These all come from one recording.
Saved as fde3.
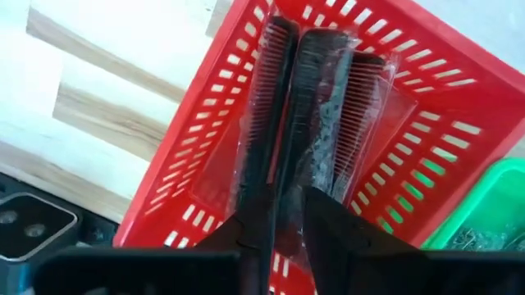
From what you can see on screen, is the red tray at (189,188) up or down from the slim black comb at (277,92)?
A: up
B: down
B
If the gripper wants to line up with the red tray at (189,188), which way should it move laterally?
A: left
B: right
A
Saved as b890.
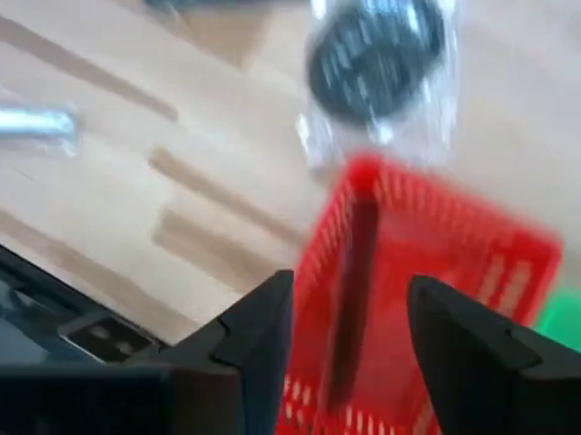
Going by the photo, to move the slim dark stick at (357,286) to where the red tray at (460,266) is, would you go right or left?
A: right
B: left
A
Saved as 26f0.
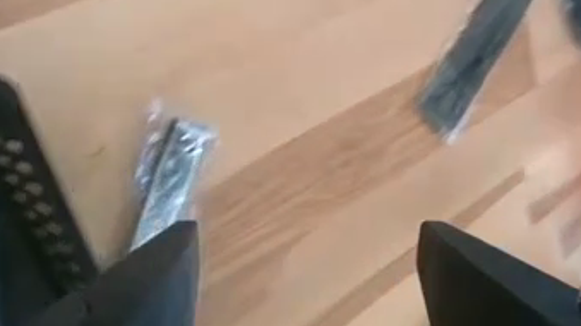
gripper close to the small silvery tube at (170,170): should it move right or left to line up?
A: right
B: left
B
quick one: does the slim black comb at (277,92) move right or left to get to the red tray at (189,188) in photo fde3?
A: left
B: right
A
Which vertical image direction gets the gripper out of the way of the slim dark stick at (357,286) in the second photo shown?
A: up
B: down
A
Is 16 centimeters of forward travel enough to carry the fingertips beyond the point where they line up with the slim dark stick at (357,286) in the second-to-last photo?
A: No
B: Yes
B
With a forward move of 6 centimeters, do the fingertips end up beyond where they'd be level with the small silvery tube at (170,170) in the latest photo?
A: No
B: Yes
A
